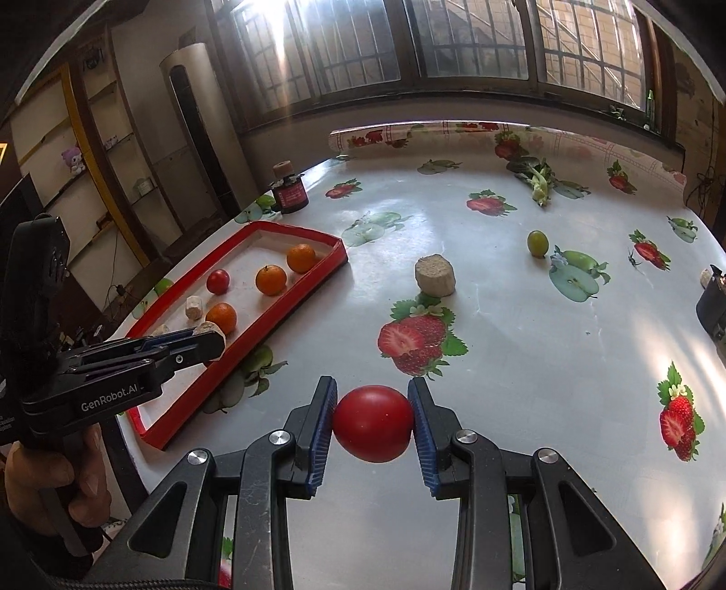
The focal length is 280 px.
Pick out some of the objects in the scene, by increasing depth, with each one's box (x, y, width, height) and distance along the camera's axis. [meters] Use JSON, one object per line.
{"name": "green grape", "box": [527, 231, 22, 27], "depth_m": 0.256}
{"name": "orange fruit", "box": [255, 265, 32, 31], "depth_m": 0.291}
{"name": "orange fruit", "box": [286, 244, 31, 30], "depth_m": 0.309}
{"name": "green vegetable", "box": [515, 159, 39, 47], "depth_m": 0.349}
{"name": "red shallow tray", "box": [127, 221, 221, 228], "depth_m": 0.408}
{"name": "dark glass bottle", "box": [271, 161, 38, 53], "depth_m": 0.444}

